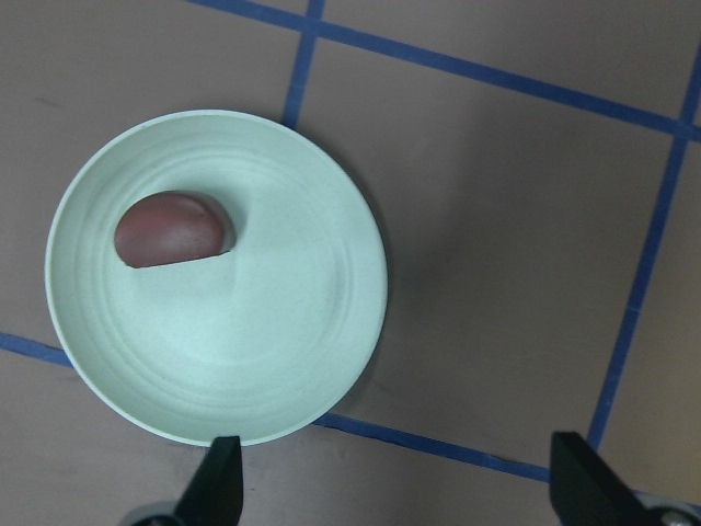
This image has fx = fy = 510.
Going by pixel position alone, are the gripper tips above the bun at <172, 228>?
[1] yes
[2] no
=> 2
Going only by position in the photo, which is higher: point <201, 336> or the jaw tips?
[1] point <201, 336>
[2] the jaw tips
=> 1
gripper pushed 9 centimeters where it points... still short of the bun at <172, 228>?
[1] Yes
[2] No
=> 1
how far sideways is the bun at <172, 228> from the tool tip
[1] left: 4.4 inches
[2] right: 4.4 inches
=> 1
